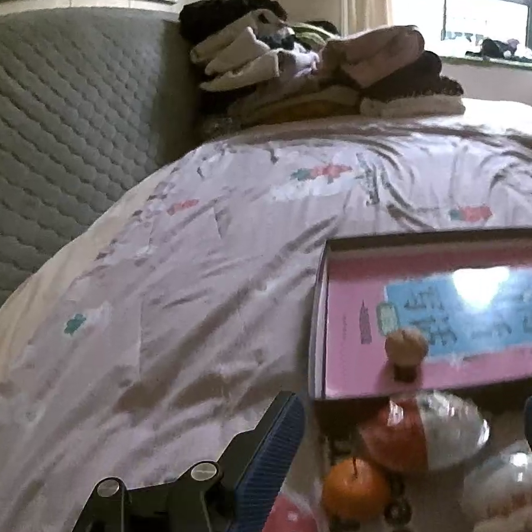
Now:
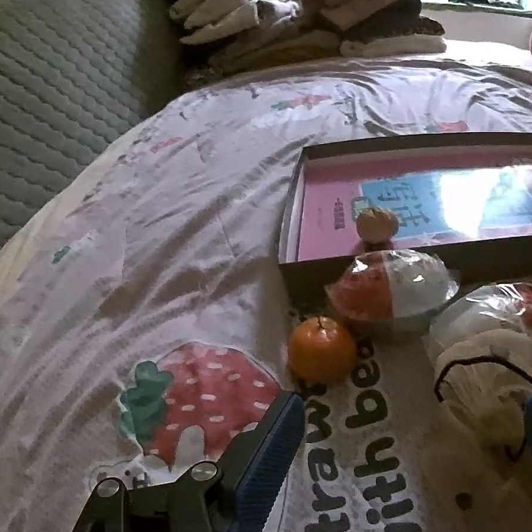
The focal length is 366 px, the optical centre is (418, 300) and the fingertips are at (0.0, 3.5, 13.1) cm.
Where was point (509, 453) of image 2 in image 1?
out of view
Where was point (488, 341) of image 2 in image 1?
[522, 518]
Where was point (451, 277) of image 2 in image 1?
[482, 421]
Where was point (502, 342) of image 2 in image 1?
out of view
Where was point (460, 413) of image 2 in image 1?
out of view
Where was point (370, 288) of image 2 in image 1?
[406, 442]
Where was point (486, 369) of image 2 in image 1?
out of view
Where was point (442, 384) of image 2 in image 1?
out of view
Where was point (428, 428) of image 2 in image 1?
out of view
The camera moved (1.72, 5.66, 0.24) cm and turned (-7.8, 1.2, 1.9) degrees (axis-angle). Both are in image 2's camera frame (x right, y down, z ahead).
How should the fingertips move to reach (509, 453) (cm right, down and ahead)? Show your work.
Match in image 1: out of view, so can't triangulate
Depth by eye ≈ 14.3 cm
Right of the camera ≈ 3.9 cm
Down from the camera ≈ 6.5 cm
Offset = (right, down, depth) − fingertips = (3.9, 6.5, 14.3) − (0.0, 3.5, 13.1) = (3.9, 3.0, 1.2) cm
Is that point where the fingertips would close? no
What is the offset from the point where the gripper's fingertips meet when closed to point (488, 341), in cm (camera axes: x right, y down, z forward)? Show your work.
Match in image 1: (522, 518)
Lens distortion: too large to triangulate
Depth by eye ≈ 14.0 cm
Right of the camera = (x − centre x) × depth ÷ focal length = (488 − 418) × 14.0 ÷ 366 = 2.7 cm
Down from the camera = (y − centre y) × depth ÷ focal length = (341 − 300) × 14.0 ÷ 366 = 1.6 cm
Offset = (right, down, depth) − fingertips = (2.7, 1.6, 14.0) − (0.0, 3.5, 13.1) = (2.7, -1.9, 0.9) cm
Is that point where the fingertips would close? maybe
